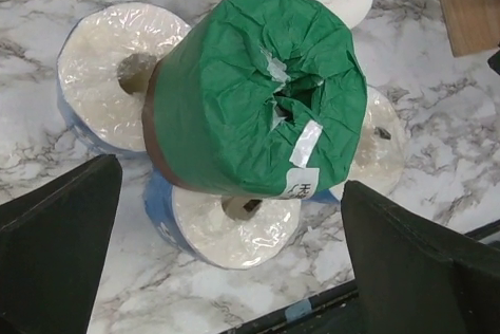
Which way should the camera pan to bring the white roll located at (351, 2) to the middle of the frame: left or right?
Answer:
right
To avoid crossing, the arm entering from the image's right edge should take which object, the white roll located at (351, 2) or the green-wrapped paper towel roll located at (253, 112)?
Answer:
the white roll
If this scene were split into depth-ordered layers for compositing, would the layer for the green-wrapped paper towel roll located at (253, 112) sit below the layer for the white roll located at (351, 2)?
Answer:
no
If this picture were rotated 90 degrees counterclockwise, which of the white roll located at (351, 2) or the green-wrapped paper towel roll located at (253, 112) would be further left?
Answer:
the white roll
